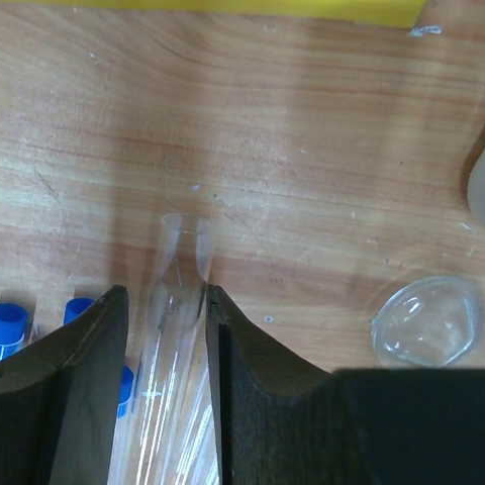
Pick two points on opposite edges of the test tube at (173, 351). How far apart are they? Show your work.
True size ≈ 1.9 cm
Edges: (141, 346), (192, 355)
Size in pixels = √((192 − 141)² + (355 − 346)²) = 52 px
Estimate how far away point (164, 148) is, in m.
0.134
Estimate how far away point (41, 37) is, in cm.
12.1
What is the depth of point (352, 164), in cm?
13.8
